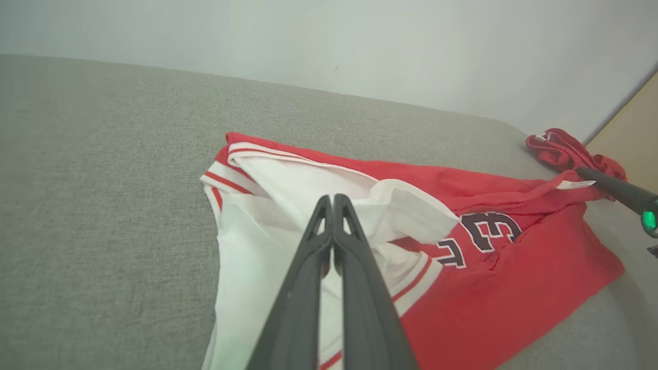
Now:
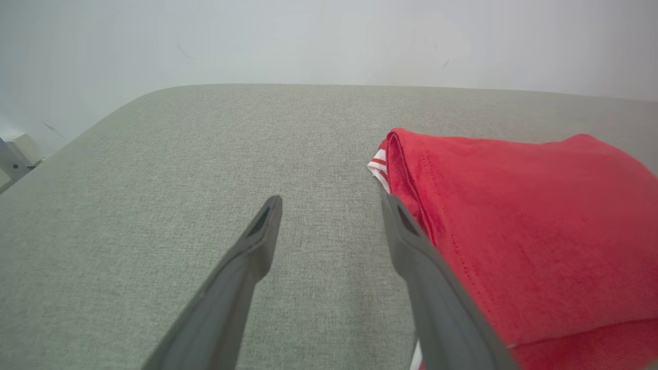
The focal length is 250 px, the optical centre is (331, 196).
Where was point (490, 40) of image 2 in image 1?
[375, 51]
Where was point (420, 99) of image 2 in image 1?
[307, 106]
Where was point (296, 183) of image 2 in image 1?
[138, 222]
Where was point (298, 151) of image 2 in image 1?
[146, 171]
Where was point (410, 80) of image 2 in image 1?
[301, 79]
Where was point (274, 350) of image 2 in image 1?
out of view
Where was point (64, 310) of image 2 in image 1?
out of view
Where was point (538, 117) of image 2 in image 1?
[411, 135]
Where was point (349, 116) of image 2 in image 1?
[224, 123]
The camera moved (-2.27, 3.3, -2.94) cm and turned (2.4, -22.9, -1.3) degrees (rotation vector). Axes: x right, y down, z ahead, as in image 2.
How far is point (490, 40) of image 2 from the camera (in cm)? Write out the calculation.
In image 1: (375, 51)
Lens distortion: small
With the camera's turn undone = (375, 51) rotated by (-2.4, 22.9, 1.3) degrees = (494, 44)
Parallax in x = 494 − 490 = 4 px, too small to triangulate
Depth ≈ 53.1 cm
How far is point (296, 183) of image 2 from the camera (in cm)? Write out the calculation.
In image 1: (138, 222)
Lens distortion: small
With the camera's turn undone = (138, 222) rotated by (-2.4, 22.9, 1.3) degrees = (264, 224)
Parallax in y = 224 − 183 = 41 px
Pixels from centre = 224 − 196 = 28 px
Depth = (focal length × move down − pixels from centre × move ahead) ÷ parallax = (250 × 3.3 − 28 × (-2.94)) ÷ 41 = (825 − (-82.32)) ÷ 41 = 907.32 ÷ 41 = 22.1 cm
